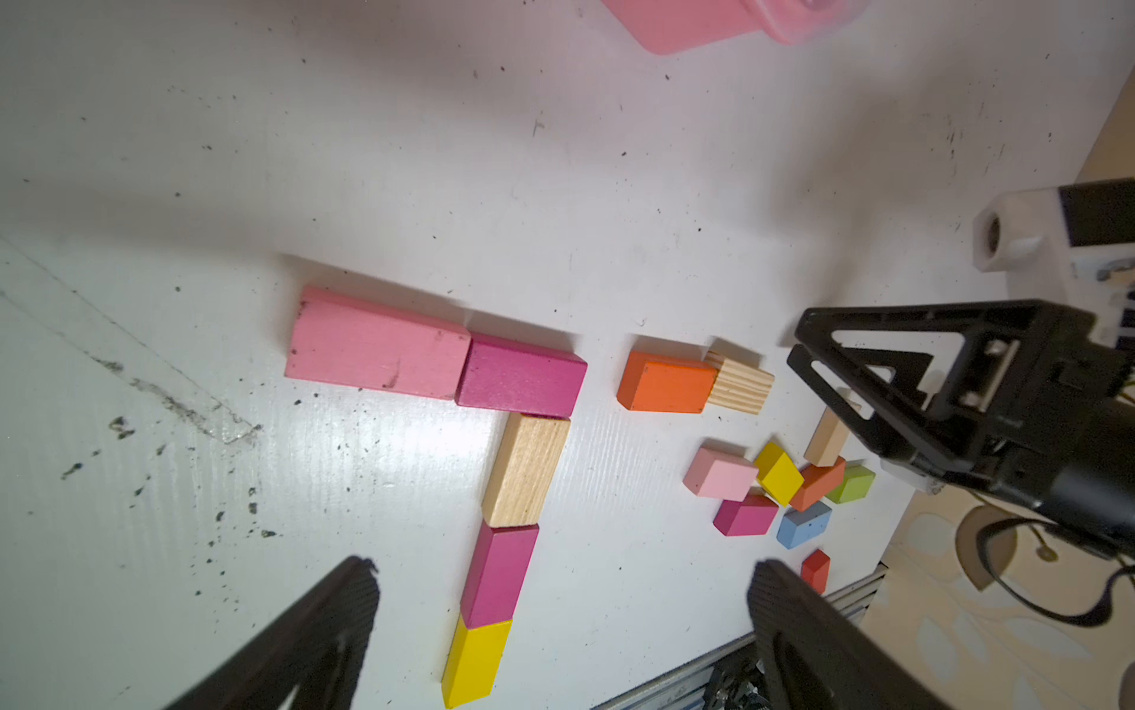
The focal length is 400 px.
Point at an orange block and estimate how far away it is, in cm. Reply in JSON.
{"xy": [664, 383], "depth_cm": 22.8}
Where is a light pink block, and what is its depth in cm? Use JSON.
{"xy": [719, 477], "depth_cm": 28.7}
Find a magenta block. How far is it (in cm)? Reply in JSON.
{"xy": [502, 553], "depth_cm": 21.3}
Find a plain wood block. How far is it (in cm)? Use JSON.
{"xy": [534, 437], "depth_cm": 19.8}
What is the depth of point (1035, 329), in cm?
16.1
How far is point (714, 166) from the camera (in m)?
0.210
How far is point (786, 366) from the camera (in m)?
0.305
